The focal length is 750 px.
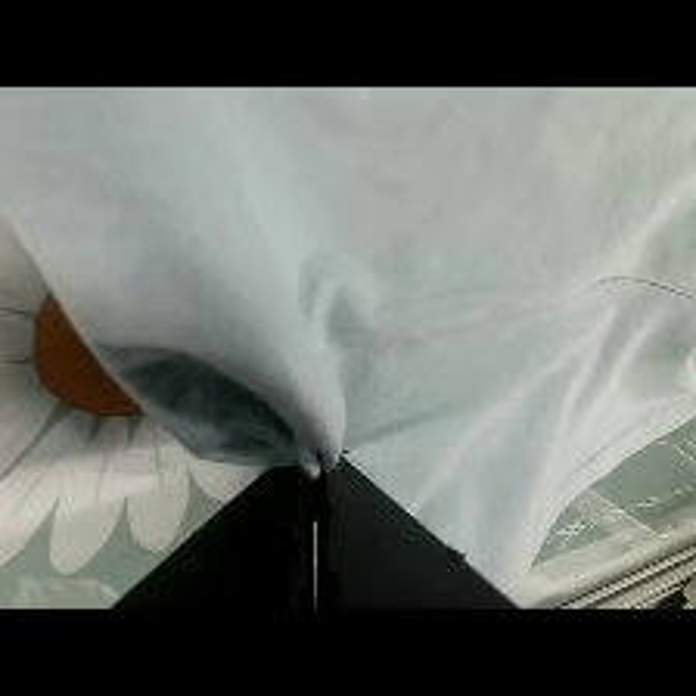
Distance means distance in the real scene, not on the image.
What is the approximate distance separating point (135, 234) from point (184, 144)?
0.66 inches

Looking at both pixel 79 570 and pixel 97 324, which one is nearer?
pixel 97 324

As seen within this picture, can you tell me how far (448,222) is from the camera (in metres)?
0.174

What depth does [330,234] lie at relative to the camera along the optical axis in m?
0.153

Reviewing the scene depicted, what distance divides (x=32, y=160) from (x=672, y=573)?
0.451 m

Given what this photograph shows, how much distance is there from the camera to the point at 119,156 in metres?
0.116

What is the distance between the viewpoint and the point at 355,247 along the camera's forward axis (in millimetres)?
160

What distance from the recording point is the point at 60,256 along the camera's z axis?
11.9 centimetres

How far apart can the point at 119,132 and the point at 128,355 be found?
0.132ft

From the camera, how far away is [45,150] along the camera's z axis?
10.9 cm

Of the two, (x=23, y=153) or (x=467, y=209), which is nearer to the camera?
(x=23, y=153)

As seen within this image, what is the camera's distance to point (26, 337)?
124 millimetres

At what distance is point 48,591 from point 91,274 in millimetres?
80

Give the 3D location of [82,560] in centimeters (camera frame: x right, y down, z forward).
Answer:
(-5.3, 4.4, 16.4)

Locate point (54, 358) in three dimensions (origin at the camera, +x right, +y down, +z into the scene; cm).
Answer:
(-4.7, 0.0, 12.9)

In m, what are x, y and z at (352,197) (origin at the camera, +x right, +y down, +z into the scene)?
(0.006, -0.033, 0.152)

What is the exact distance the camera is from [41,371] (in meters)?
0.129

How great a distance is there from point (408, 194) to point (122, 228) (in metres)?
0.066

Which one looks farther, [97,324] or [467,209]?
[467,209]

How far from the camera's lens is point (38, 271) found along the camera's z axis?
0.118 m
